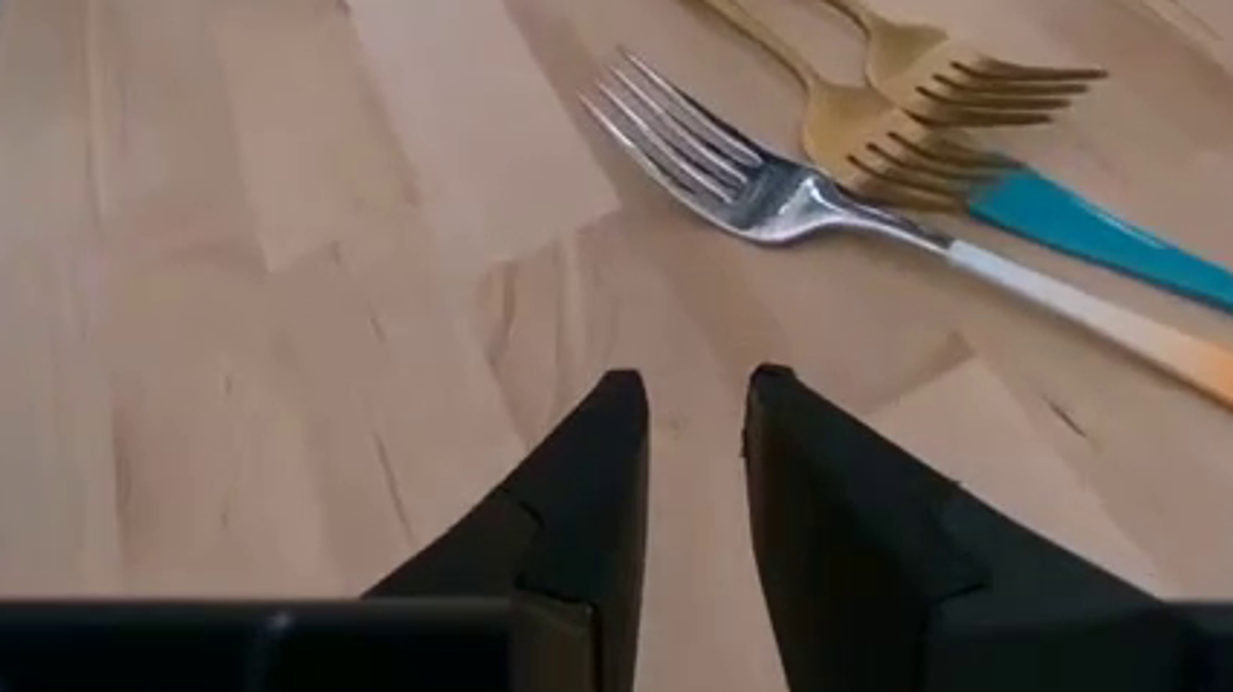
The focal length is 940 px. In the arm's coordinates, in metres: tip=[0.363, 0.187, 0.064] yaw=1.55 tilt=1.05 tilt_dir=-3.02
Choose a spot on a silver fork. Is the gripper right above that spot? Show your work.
Silver fork: at (753, 178)
Going straight down, the gripper lands at: (784, 612)
Error right in the image ≈ 0.004 m
Error up in the image ≈ 0.102 m
Image right, in the arm's axes = (cos(yaw), sin(yaw)) = (cos(1.55), sin(1.55)) = (0.021, 1.000)
Image up, in the arm's axes = (-sin(yaw), cos(yaw)) = (-1.000, 0.021)
Move = error right * image right + error up * image up = 0.004 * (0.021, 1.000) + 0.102 * (-1.000, 0.021) = (-0.102, 0.006) m
Target = tip + move = (0.363, 0.187) + (-0.102, 0.006) = (0.261, 0.193) m
Distance to move = sqrt((-0.102)^2 + 0.006^2) = 0.102 m
Lined up (within 0.02 m)? 0.102 >= 0.02, so no
